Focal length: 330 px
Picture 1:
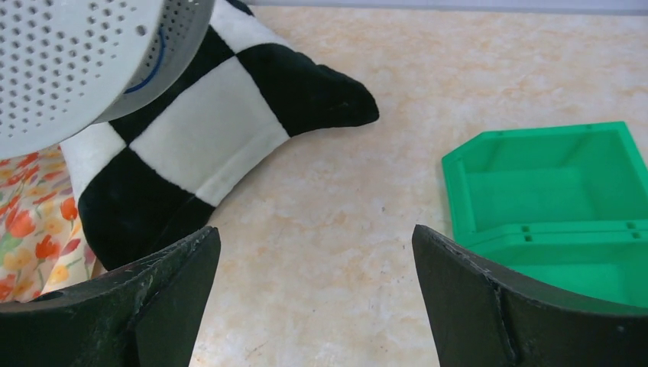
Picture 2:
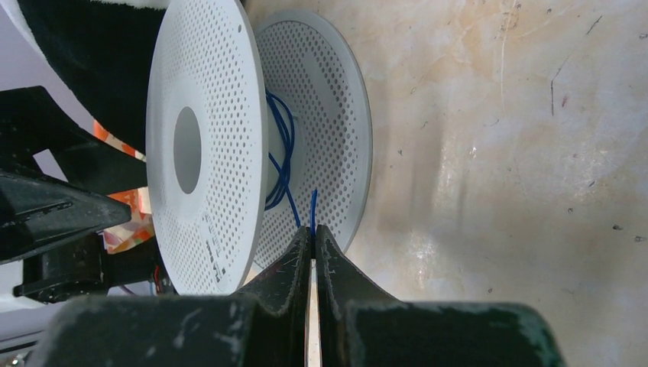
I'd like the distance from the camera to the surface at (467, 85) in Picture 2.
5.3 inches
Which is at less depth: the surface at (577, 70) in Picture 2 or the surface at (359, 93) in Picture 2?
the surface at (577, 70) in Picture 2
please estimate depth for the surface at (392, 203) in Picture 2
6.6 inches
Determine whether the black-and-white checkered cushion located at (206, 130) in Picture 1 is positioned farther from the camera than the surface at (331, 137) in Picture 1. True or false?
false
